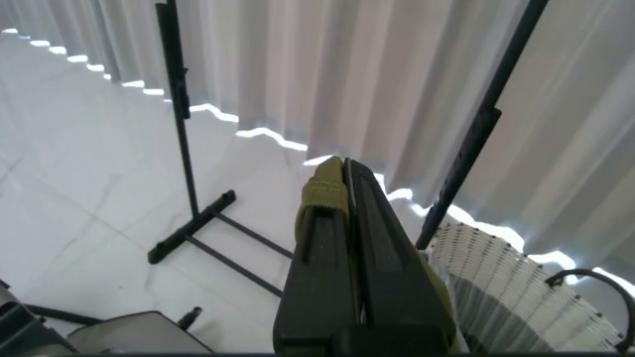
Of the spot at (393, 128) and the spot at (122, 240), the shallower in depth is the spot at (122, 240).
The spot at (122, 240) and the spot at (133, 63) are 4.0ft apart.
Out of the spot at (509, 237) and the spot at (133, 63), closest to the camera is the spot at (509, 237).
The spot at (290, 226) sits 4.0ft from the camera.
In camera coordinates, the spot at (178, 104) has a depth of 2.9ft.
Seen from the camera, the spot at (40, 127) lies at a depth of 4.9ft.
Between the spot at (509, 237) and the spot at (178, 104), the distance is 4.2ft.
